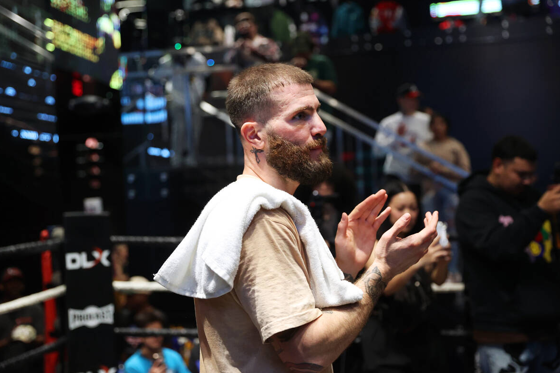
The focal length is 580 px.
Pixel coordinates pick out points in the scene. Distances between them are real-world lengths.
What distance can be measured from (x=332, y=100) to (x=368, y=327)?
181 inches

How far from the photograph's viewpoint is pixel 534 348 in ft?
10.8

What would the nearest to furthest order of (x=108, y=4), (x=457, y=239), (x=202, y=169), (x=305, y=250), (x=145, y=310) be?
(x=305, y=250), (x=457, y=239), (x=145, y=310), (x=202, y=169), (x=108, y=4)

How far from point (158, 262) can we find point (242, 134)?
4833mm

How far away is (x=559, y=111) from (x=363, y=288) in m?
8.02

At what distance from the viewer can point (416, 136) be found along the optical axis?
6.90 meters

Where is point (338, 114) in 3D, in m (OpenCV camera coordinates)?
(0.88, -1.09, 8.73)

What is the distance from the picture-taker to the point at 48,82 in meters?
5.14

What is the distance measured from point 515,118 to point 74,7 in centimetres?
637

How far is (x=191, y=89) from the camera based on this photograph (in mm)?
6868

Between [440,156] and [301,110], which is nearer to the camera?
[301,110]

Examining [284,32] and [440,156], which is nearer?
[440,156]

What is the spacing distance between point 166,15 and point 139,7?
74cm

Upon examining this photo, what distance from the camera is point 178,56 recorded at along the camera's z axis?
22.7 feet

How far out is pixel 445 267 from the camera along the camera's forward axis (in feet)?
9.87

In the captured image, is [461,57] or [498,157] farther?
[461,57]

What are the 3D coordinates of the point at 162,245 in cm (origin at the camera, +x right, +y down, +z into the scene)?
(-71, 35, 346)

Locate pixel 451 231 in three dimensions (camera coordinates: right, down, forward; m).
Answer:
(2.06, 0.55, 6.93)

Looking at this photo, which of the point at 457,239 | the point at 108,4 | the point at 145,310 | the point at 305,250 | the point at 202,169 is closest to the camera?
the point at 305,250

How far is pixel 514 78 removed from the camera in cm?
871

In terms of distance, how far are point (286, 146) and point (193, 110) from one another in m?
5.40

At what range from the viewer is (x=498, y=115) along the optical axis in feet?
28.9

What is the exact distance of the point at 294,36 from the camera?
9100 mm
